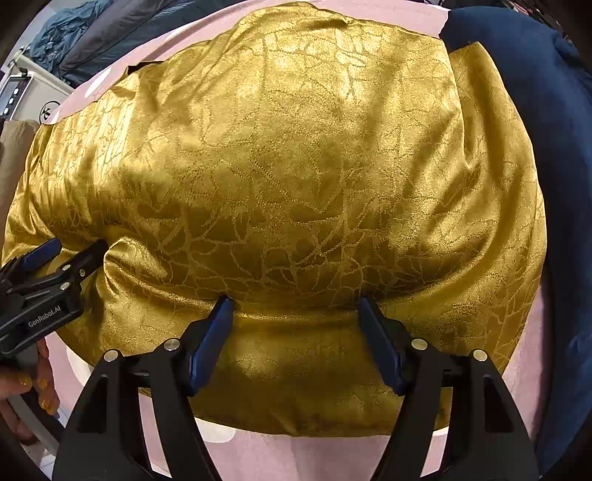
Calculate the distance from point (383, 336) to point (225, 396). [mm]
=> 89 mm
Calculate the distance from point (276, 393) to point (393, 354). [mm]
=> 70 mm
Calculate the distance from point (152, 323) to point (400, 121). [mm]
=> 168 mm
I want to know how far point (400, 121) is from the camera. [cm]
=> 8.8 cm
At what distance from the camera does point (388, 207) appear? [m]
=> 0.094 m
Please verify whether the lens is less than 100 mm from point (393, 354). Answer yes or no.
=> yes
